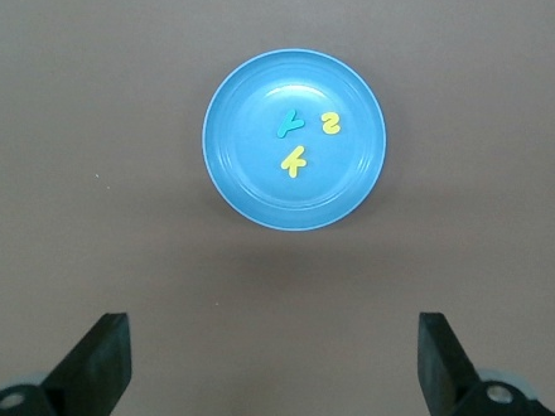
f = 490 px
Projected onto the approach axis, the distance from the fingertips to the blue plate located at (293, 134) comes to 38.1 cm.
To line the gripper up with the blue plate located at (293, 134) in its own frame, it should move 0.5 cm to the left and 3.4 cm up.
